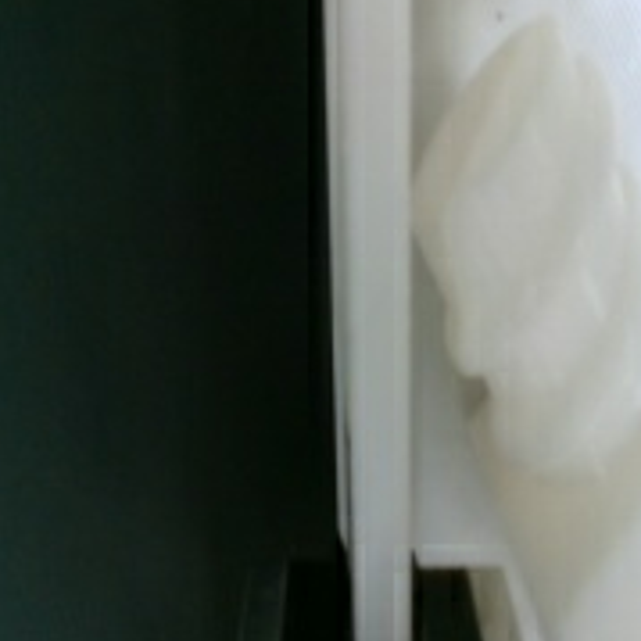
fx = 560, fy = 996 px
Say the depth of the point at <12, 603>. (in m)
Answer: 0.100 meters from the camera.
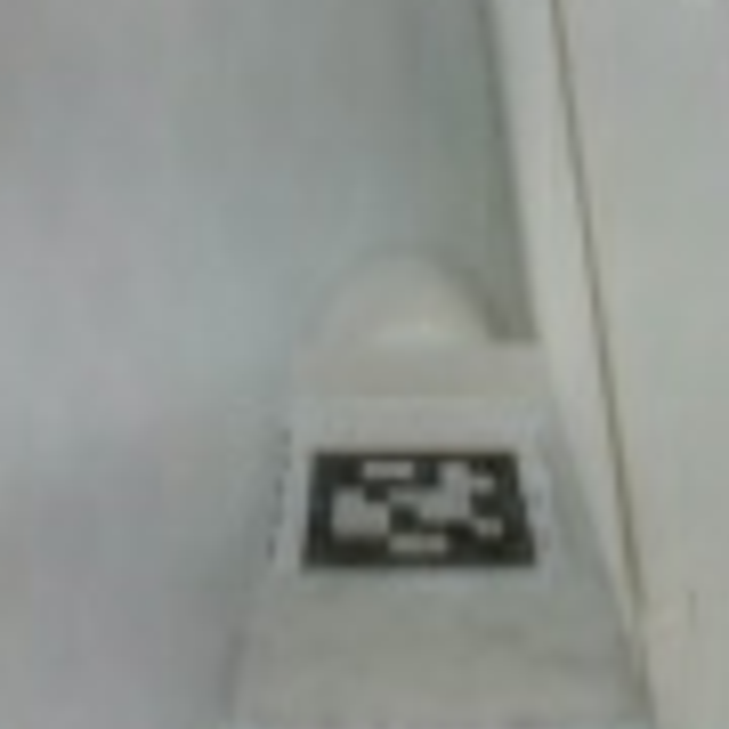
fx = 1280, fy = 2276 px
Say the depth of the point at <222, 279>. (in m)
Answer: 0.174 meters from the camera.
